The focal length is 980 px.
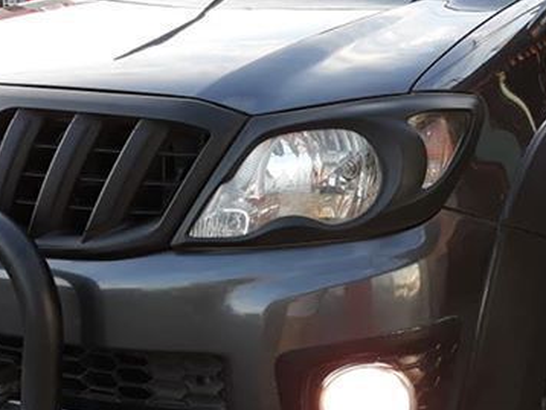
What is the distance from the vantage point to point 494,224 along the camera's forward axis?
1801 millimetres

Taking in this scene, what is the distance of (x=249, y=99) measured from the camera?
1752 mm

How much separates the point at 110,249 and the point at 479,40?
890mm

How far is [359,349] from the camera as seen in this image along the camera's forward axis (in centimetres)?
163

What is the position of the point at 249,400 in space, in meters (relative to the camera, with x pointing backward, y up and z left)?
(-1.63, -0.32, 0.04)

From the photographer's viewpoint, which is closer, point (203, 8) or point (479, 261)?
point (479, 261)

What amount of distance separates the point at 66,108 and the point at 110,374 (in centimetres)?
48

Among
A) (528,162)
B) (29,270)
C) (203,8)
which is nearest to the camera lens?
(29,270)

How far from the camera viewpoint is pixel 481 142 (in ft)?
5.96

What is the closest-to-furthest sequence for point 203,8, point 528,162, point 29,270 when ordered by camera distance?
point 29,270
point 528,162
point 203,8

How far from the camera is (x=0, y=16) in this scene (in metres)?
2.69

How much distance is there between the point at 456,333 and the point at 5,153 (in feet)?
2.84

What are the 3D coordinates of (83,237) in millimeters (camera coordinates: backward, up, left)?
(-1722, -56, 333)

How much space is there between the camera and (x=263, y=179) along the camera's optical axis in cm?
171

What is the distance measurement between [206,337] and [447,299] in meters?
0.41

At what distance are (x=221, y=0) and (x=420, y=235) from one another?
1.22 metres

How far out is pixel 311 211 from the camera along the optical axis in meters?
1.70

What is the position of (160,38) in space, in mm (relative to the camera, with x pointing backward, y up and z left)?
(-2137, 361, 243)

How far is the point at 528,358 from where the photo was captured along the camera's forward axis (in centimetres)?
183

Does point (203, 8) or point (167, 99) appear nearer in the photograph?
point (167, 99)

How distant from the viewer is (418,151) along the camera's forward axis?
1710 millimetres

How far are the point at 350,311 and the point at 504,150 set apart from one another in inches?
19.9
